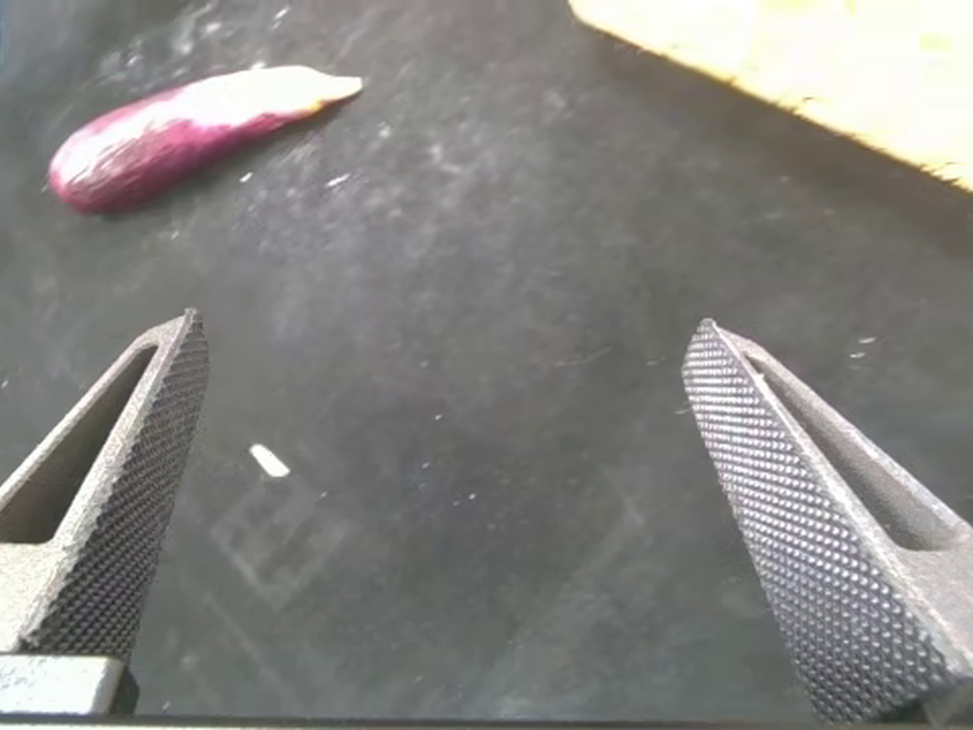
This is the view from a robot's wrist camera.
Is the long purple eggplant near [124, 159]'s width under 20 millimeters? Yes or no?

no

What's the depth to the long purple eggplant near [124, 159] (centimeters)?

34.5 centimeters

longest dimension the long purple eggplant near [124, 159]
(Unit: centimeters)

15.1 centimeters

